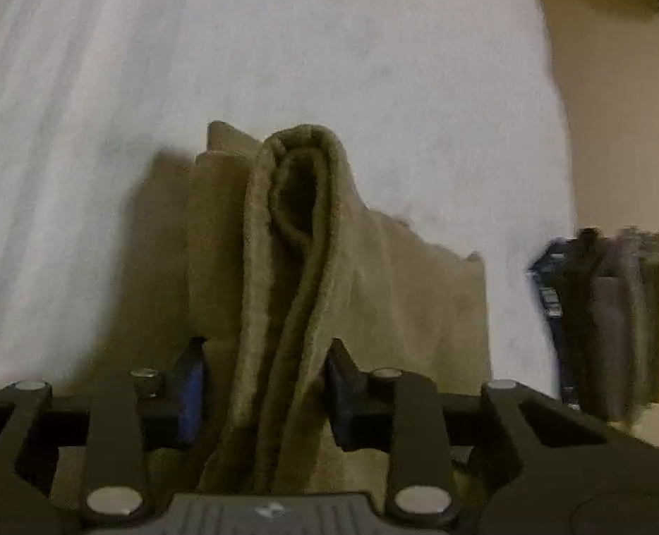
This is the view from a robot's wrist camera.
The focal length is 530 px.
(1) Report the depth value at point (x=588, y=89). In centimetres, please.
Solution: 185.8
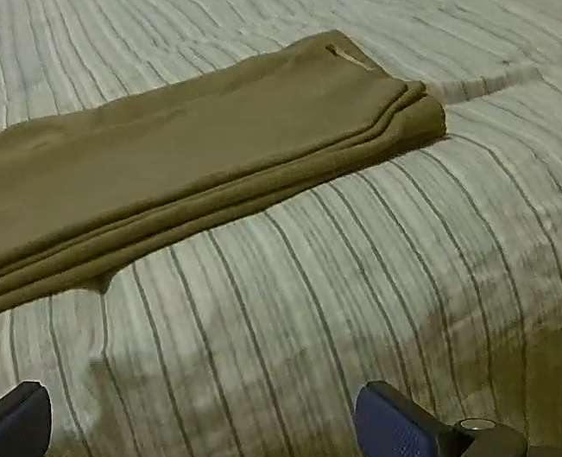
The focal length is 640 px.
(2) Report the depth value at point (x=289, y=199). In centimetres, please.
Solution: 30.9
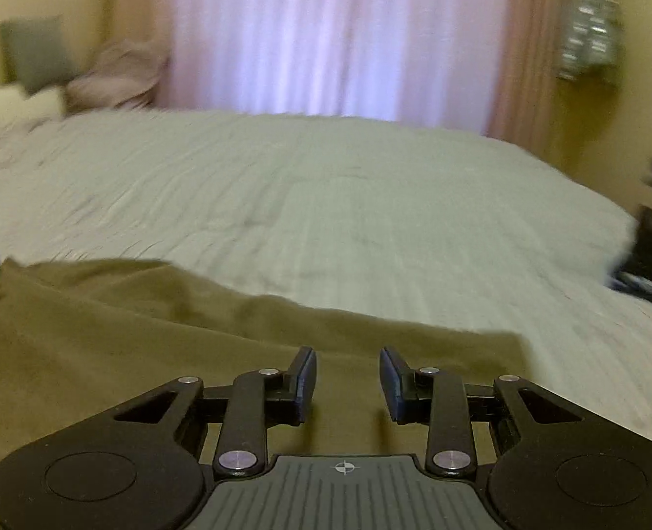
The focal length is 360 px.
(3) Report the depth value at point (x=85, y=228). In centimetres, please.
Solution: 37.0
